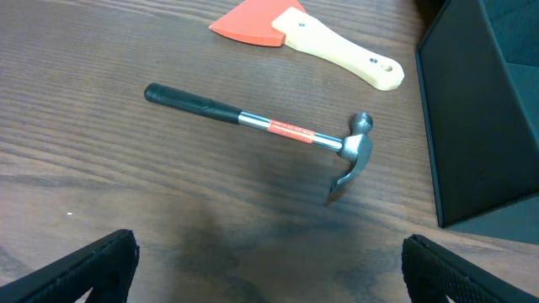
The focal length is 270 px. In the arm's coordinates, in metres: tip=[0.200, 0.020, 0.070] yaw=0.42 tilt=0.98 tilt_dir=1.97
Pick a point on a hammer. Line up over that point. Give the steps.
Hammer: pixel (352, 147)
Going straight down, the gripper lands at: (264, 274)
Error right in the image ~ 0.060 m
Error up in the image ~ 0.084 m
Image right, in the arm's axes = (cos(yaw), sin(yaw)) = (cos(0.42), sin(0.42)) = (0.913, 0.408)
Image up, in the arm's axes = (-sin(yaw), cos(yaw)) = (-0.408, 0.913)
Move = error right * image right + error up * image up = 0.060 * (0.913, 0.408) + 0.084 * (-0.408, 0.913) = (0.021, 0.101) m
New position = tip + move = (0.200, 0.020) + (0.021, 0.101) = (0.221, 0.121) m
Distance to move = sqrt(0.021**2 + 0.101**2) = 0.103 m
Lined up to begin with (within 0.02 m)? 0.103 >= 0.02, so no
